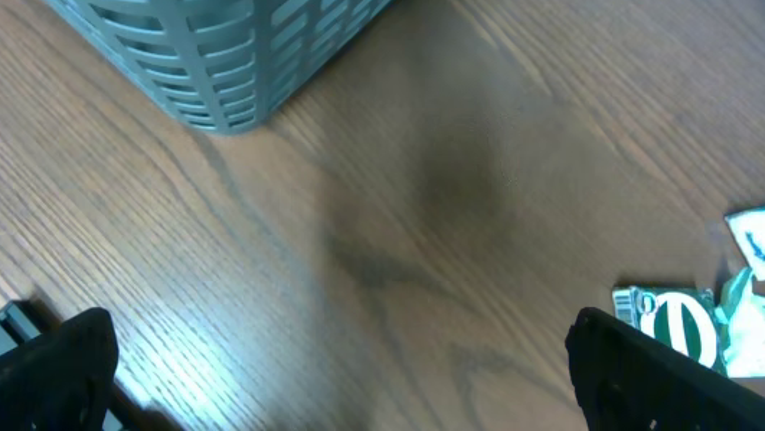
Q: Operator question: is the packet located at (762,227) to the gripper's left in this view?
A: nope
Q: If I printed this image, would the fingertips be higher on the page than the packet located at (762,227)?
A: Nope.
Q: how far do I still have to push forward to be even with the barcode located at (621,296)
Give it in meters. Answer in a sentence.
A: Looking down the gripper's axis, the fingertips are behind the barcode located at (621,296) by 0.194 m.
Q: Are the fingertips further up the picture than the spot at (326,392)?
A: Yep.
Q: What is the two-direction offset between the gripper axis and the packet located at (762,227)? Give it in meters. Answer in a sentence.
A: In the gripper's own frame, pointing the fingers straight at the packet located at (762,227) calls for a shift of 0.326 m to the right and 0.122 m down.
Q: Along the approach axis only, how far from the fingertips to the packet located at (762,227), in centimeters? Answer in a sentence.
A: Along the tool axis, the packet located at (762,227) sits beyond the tool tip by 23.2 cm.
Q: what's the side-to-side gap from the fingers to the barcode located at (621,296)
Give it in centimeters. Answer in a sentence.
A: Taken left-right from the claw, the barcode located at (621,296) is located 20.6 cm to the right.
